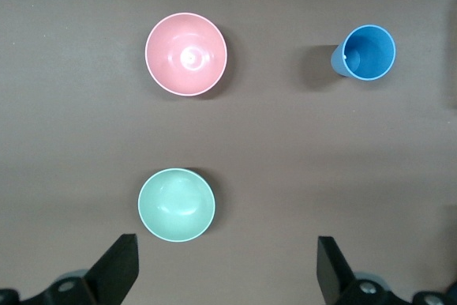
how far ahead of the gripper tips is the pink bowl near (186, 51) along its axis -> approx. 40.2 cm
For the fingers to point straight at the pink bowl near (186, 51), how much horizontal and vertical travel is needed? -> 9.9 cm left / 15.7 cm up
